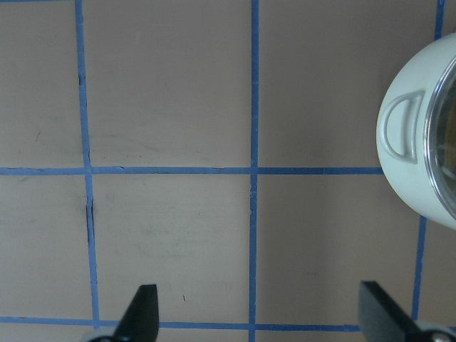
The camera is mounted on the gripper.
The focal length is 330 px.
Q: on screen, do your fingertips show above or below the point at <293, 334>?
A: The fingertips appear above the point at <293, 334> in the 2D image.
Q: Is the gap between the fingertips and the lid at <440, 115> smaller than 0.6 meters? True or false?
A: true
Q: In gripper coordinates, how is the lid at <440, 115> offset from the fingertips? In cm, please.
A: You'd move 19.1 centimeters right, 9.5 centimeters up and 16.6 centimeters forward.
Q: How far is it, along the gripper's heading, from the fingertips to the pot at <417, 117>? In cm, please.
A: Approximately 17.7 centimeters.
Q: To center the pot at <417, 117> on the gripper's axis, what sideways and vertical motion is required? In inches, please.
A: To line the gripper up with the pot at <417, 117> in its own frame, it should move 6.8 inches right and 3.7 inches up.
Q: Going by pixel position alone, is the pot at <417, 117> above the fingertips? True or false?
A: True.
